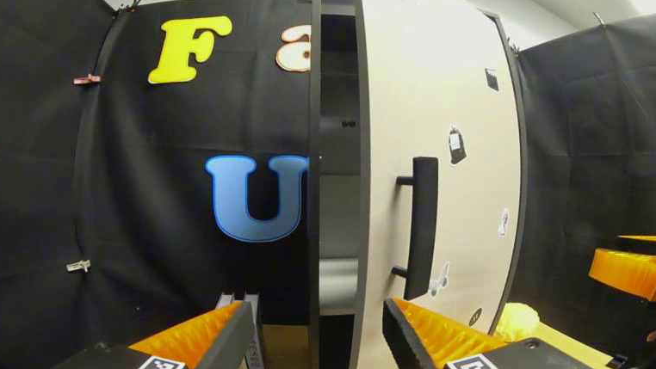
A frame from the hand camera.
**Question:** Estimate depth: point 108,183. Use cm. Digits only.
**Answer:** 69.7

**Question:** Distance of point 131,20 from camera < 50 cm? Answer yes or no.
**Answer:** No.

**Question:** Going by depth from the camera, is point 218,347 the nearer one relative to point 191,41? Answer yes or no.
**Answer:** Yes.

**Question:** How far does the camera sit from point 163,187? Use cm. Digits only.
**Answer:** 74.8

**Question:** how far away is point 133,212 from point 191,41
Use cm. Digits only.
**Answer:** 68.7

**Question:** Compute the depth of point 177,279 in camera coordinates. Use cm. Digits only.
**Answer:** 76.3

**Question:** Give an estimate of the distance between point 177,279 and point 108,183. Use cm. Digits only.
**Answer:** 43.1

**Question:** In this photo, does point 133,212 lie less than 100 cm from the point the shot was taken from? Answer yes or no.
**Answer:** Yes.

